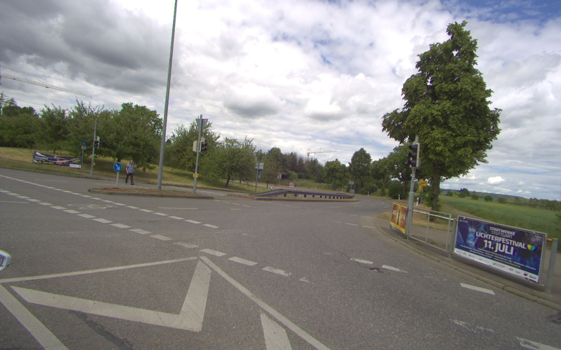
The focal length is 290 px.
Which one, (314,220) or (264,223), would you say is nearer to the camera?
(264,223)

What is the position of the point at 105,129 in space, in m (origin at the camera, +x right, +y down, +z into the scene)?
(-16.11, -4.72, 26.32)

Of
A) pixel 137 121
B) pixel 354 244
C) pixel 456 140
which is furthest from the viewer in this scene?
pixel 137 121

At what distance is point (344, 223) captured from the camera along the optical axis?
1228 centimetres

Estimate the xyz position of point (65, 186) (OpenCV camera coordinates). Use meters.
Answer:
(-10.64, 0.18, 14.14)

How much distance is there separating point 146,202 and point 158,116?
136 ft

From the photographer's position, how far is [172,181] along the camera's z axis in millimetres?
30990

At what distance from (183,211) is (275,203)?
9.91 meters

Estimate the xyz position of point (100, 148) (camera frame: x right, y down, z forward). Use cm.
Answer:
(-1751, -322, 2783)

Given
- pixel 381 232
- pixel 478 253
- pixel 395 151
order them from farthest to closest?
1. pixel 395 151
2. pixel 381 232
3. pixel 478 253

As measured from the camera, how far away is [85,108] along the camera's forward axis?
1311 inches

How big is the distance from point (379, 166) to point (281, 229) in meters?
59.3

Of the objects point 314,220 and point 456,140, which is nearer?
point 314,220

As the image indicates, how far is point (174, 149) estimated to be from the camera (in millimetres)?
37194

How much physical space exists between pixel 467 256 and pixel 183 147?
36703 millimetres

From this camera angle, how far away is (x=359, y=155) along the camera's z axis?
7428cm

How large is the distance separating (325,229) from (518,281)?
17.4ft

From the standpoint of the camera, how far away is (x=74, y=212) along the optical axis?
309 inches

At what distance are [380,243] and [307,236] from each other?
222cm

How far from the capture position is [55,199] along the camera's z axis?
9.51m

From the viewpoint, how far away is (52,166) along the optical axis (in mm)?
26213

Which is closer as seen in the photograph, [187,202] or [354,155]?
[187,202]

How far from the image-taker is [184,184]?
2912cm
